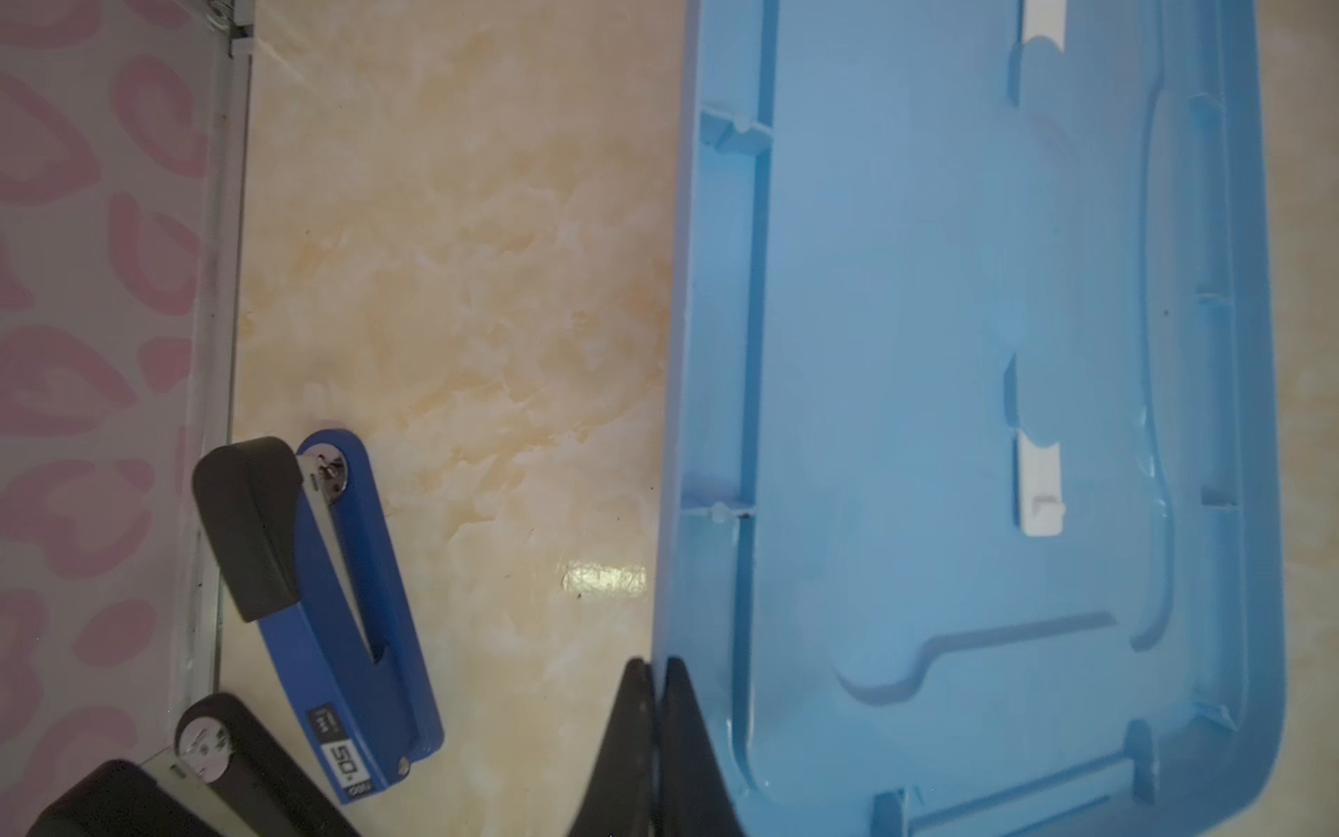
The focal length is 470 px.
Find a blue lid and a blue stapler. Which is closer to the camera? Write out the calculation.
Blue lid: at (969, 620), depth ≈ 12.9 cm
Blue stapler: at (290, 513), depth ≈ 19.0 cm
Compare the depths: 12.9 < 19.0
Closer: blue lid
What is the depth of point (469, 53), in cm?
24.4
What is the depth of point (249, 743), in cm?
22.6
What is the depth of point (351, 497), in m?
0.228
